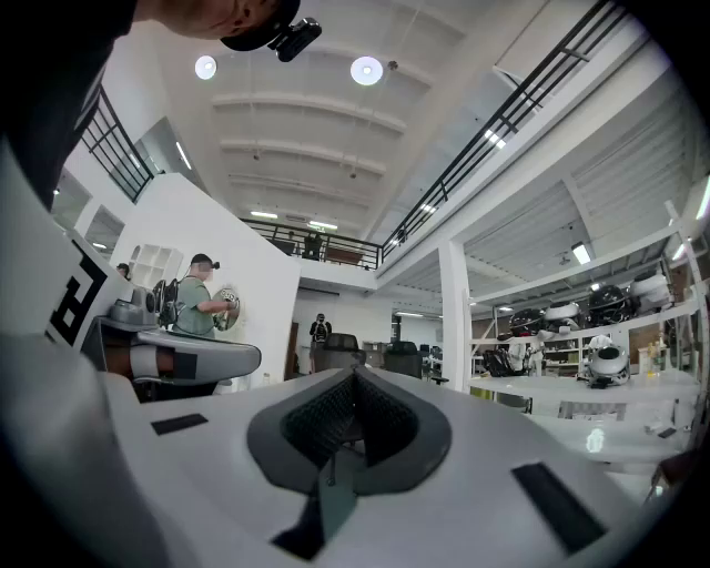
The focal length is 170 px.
### Which one is closer to the lens, the spot at pixel (382, 314) or the spot at pixel (365, 236), in this image? Answer in a sentence.
The spot at pixel (382, 314) is closer.

### Could you estimate how far the spot at pixel (478, 369) is from the camera? Answer in a sentence.
It's 5.56 m away.

### how far is the spot at pixel (245, 231) from the spot at pixel (327, 311) in real life
Answer in a sentence.
They're about 3.12 m apart.

### Depth reading at the spot at pixel (327, 311)? Answer in a sentence.
Its depth is about 4.72 m.

### Tell me which of the spot at pixel (435, 169) and the spot at pixel (245, 231) is more distant from the lens. Answer in a sentence.
It's the spot at pixel (435, 169).

### How far does the spot at pixel (242, 355) lie from the point of view of this shot? Tell me briefly.
0.11 m, roughly.

